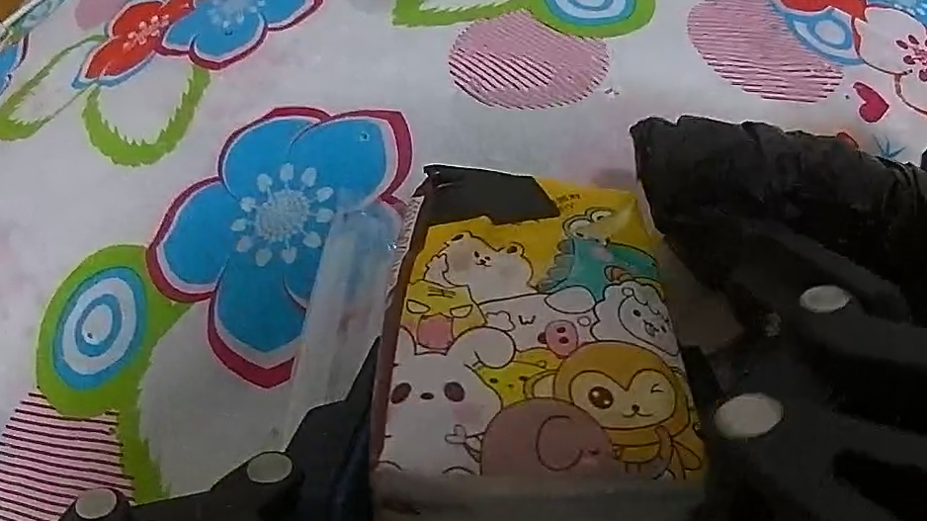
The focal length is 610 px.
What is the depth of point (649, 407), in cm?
8.5
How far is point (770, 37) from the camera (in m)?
0.209
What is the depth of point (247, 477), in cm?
7.1
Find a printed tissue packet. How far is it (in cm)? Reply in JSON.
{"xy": [535, 414], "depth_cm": 8.1}
